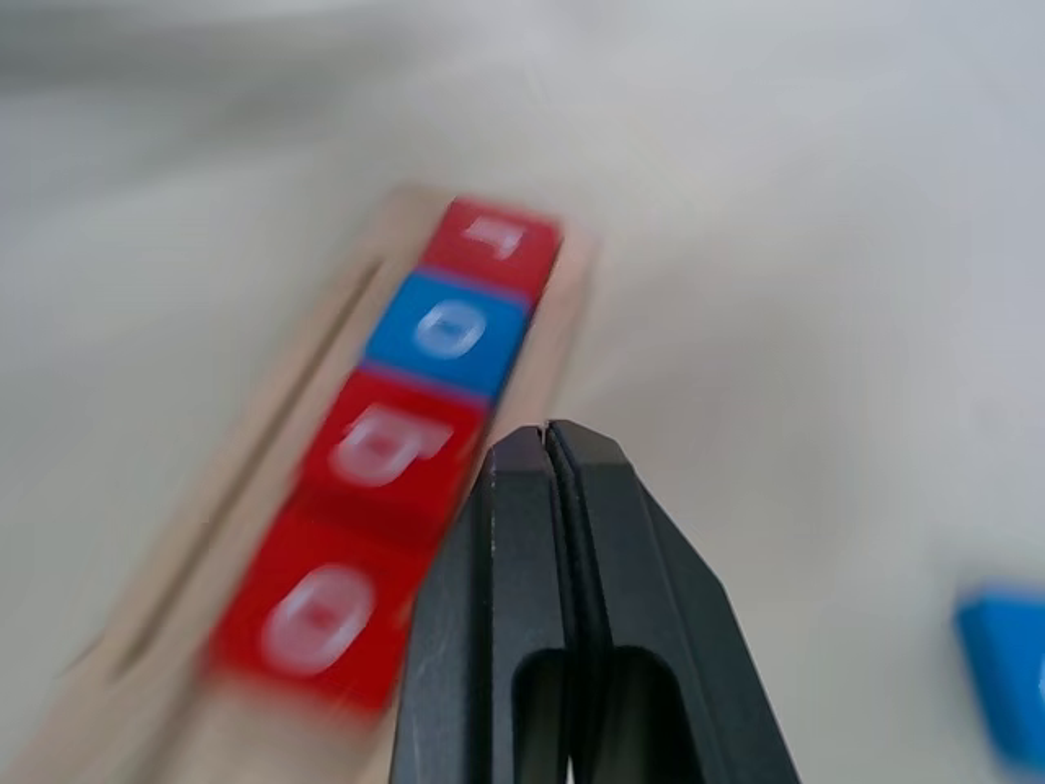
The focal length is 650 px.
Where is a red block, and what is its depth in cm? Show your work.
Location: (484, 244)
Edge pixels: (439, 226), (550, 266)
Apparent size = √((550 - 439)² + (266 - 226)²) = 118 px
True size ≈ 3.0 cm
Distance from the camera = focal length × true size / apparent size = 650 × 3.0 / 118 = 16.5 cm
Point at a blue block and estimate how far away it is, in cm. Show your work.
Location: (451, 334)
Edge pixels: (385, 312), (514, 352)
Apparent size = √((514 - 385)² + (352 - 312)²) = 135 px
True size ≈ 3.0 cm
Distance from the camera = focal length × true size / apparent size = 650 × 3.0 / 135 = 14.4 cm
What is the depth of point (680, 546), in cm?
6.9
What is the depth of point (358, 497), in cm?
11.6
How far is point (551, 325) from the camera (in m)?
0.17
